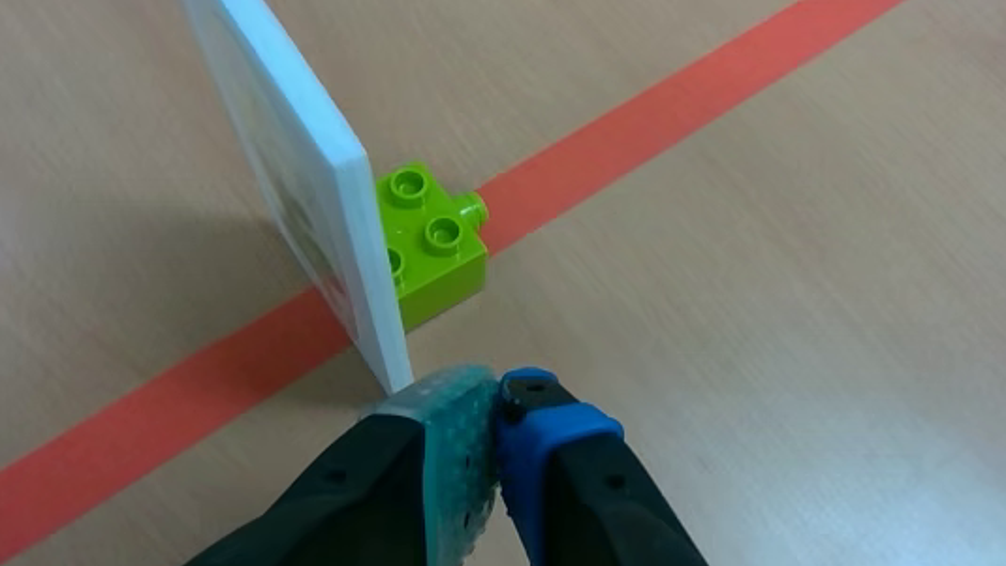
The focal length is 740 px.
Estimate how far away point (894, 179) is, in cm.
22.9
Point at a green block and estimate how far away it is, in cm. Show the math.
Location: (437, 251)
Edges: (424, 163), (451, 308)
Span in the image = sqrt((451 - 424)^2 + (308 - 163)^2) = 147 px
Real span: about 3.8 cm
Distance from the camera = focal length * real span / span in the image = 740 * 3.8 / 147 = 19.1 cm
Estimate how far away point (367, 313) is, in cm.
14.1
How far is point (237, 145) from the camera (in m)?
0.212
